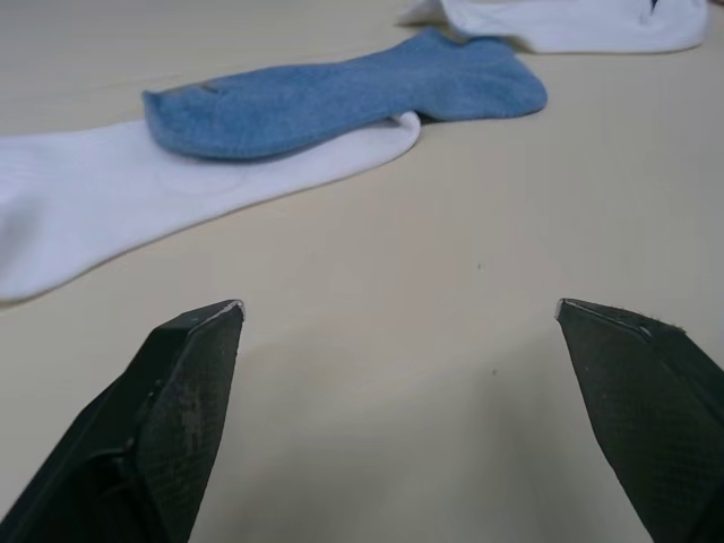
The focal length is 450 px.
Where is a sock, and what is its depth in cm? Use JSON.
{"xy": [267, 112], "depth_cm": 21.7}
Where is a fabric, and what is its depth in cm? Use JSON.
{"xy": [546, 25], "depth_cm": 32.0}
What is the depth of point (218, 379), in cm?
8.4
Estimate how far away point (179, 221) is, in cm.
17.7
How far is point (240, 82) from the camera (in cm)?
23.4
